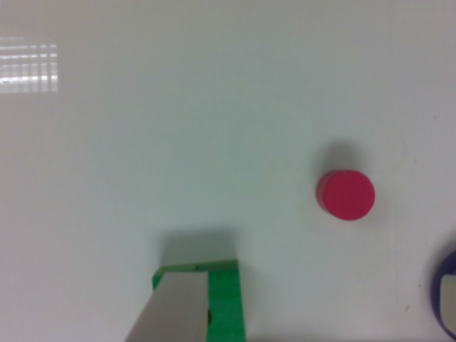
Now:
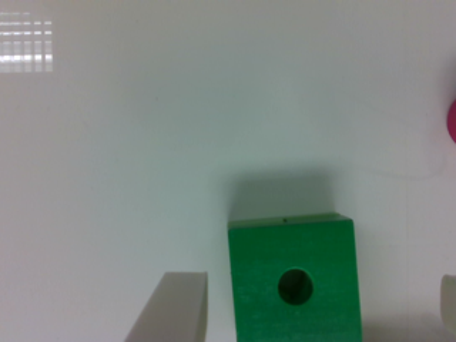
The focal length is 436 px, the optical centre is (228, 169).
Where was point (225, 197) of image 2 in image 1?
[157, 248]
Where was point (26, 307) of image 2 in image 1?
[15, 328]
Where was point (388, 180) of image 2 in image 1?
[274, 235]
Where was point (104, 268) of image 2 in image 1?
[70, 300]
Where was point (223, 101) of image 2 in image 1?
[154, 180]
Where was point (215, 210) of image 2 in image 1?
[150, 258]
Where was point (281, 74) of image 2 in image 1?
[196, 160]
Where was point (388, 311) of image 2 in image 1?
[276, 330]
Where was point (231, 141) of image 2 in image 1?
[161, 208]
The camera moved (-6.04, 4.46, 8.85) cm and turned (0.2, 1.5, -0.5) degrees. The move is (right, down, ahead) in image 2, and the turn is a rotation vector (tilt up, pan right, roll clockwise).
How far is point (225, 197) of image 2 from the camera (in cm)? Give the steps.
In image 1: (157, 248)
Lens distortion: small
Corrected for the turn = (157, 248) rotated by (-0.2, -1.5, 0.5) degrees = (144, 249)
Shift in x = 144 - 225 = -81 px
Pixels from centre = 144 - 228 = -84 px
Depth = (focal length * move right - pixels from centre * move ahead) / shift = (436 * (-6.04) - (-84) * 8.85) / (-81) = (-2633.44 - (-743.4)) / (-81) = -1890.04 / (-81) = 23.3 cm
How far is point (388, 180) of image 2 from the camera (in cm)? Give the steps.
In image 1: (274, 235)
Lens distortion: small
Corrected for the turn = (274, 235) rotated by (-0.2, -1.5, 0.5) degrees = (262, 237)
Shift in x = 262 - 388 = -126 px
Pixels from centre = 262 - 228 = 34 px
Depth = (focal length * move right - pixels from centre * move ahead) / shift = (436 * (-6.04) - 34 * 8.85) / (-126) = (-2633.44 - 300.9) / (-126) = -2934.34 / (-126) = 23.3 cm
